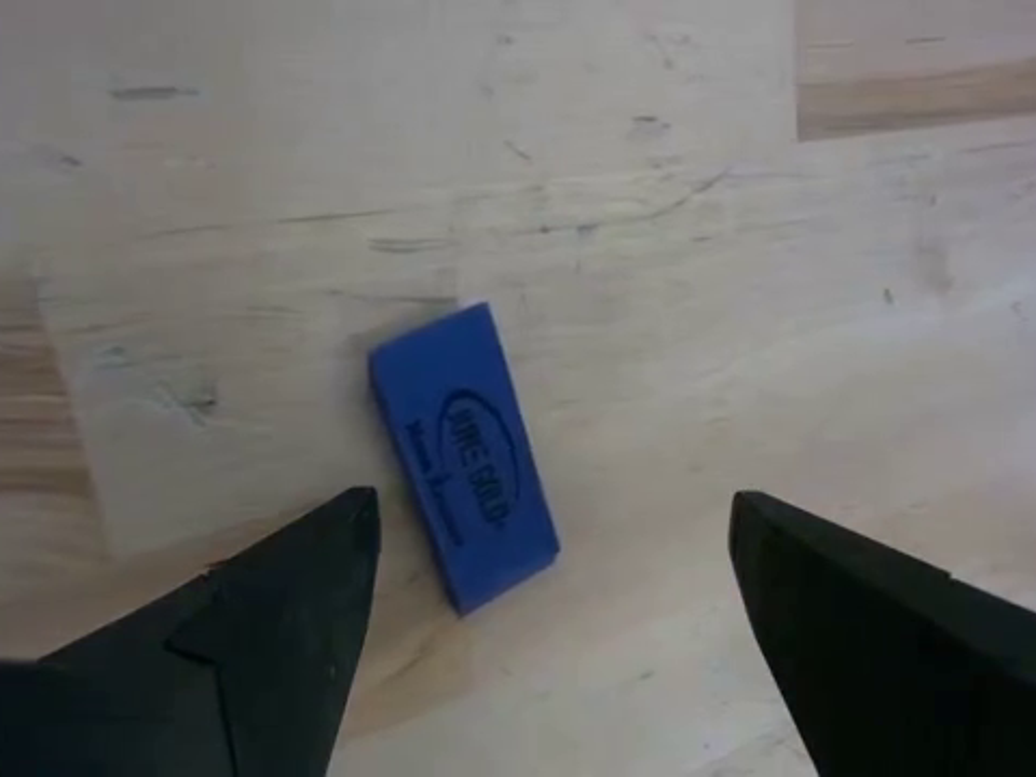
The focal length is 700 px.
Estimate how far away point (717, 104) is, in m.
0.124
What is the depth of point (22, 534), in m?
0.091
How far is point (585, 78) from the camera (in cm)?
11.1
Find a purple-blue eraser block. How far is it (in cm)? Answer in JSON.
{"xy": [439, 374], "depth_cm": 10.5}
